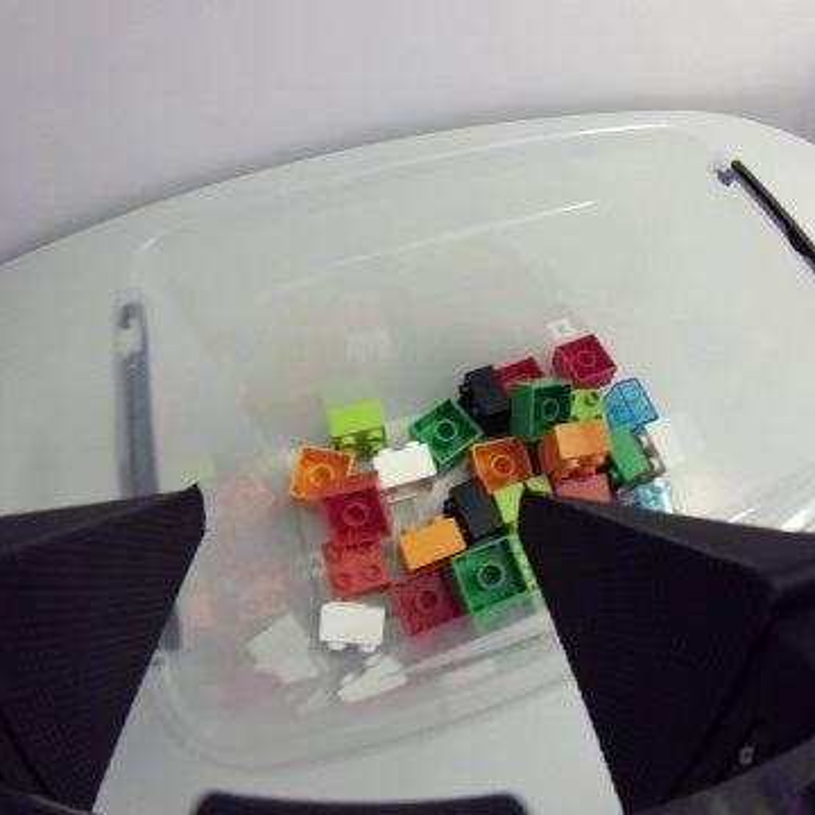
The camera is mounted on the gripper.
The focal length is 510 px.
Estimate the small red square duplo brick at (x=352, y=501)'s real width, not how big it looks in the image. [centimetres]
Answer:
I'd put it at 3.4 centimetres.
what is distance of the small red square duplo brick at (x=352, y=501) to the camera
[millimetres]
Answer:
The small red square duplo brick at (x=352, y=501) sits about 262 millimetres away.
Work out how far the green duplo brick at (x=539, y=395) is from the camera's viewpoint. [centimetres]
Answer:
The green duplo brick at (x=539, y=395) sits about 28.3 centimetres away.
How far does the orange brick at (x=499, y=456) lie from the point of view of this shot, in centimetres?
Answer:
Around 27.9 centimetres.
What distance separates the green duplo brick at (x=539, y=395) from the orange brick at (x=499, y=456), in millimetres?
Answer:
My estimate is 43 millimetres.
